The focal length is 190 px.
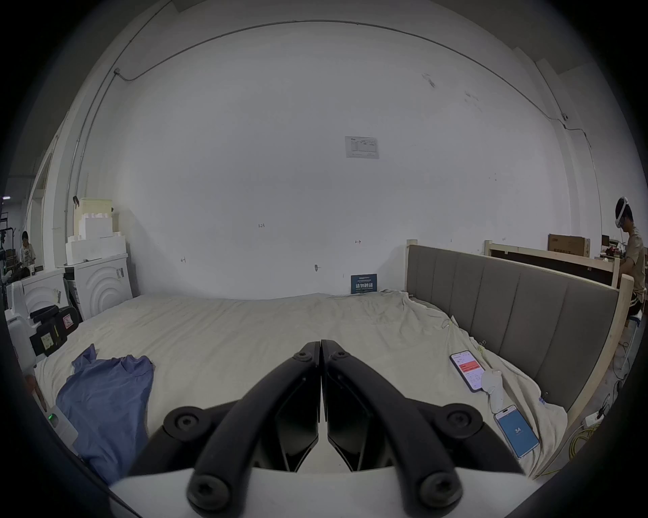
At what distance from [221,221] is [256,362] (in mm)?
969

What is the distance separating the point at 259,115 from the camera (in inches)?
41.28

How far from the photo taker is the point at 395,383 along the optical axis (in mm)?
419

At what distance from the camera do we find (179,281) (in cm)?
118.2

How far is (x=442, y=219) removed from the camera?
1211 millimetres

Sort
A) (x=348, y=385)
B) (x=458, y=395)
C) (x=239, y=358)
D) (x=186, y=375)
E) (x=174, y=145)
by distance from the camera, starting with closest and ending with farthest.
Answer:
(x=348, y=385), (x=458, y=395), (x=186, y=375), (x=239, y=358), (x=174, y=145)

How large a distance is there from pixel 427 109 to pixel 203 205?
6.115 ft

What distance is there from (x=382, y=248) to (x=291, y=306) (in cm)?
68.1

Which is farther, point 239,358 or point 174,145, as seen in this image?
point 174,145

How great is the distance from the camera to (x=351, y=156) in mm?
1127

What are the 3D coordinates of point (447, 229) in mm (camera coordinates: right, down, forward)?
(906, -223, 1223)

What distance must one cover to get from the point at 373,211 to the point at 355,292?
54.5cm

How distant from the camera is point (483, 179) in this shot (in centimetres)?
118.0

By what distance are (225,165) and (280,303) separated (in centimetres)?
98.1

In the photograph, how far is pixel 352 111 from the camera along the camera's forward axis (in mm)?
1077

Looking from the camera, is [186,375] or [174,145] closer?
[186,375]

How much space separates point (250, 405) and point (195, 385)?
0.56 meters

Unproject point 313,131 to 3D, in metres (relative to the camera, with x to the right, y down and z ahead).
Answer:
(-0.076, -0.854, 1.089)

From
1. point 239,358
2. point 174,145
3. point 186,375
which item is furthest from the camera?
point 174,145

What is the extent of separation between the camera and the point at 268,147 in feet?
3.58

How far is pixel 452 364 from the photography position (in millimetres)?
432

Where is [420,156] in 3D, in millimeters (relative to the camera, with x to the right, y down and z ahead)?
(687, -743, 1141)

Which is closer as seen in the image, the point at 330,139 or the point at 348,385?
the point at 348,385
